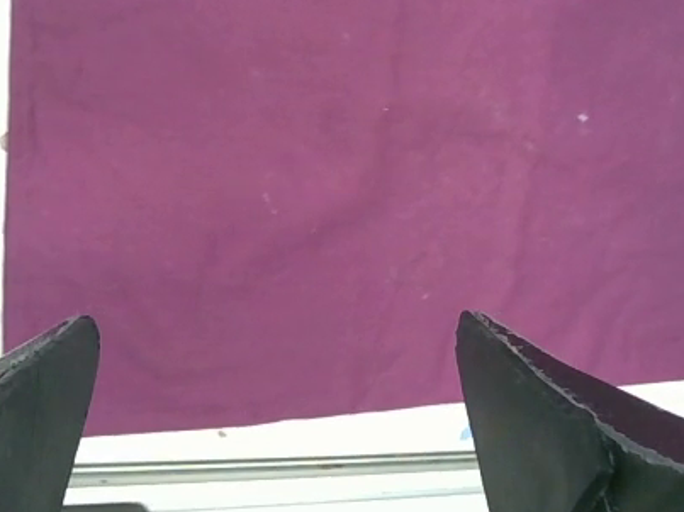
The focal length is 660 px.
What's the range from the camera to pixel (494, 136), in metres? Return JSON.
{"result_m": 0.405}
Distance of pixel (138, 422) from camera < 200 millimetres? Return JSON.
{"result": false}
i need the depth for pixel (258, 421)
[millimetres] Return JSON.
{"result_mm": 388}
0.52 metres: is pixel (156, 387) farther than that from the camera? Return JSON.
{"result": false}
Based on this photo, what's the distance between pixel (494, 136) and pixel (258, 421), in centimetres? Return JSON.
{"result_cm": 22.1}
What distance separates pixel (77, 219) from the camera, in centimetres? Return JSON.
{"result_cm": 32.3}
